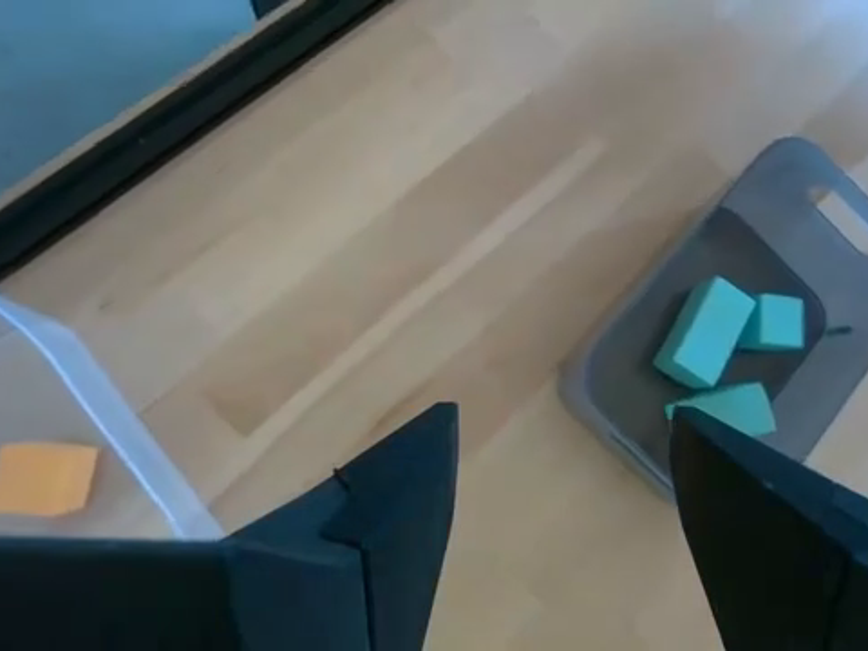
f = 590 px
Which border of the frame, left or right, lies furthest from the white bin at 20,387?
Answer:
Right
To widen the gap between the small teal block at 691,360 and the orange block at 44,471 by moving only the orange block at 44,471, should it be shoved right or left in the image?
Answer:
Left
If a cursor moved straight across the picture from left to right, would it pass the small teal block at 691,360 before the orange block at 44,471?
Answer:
No
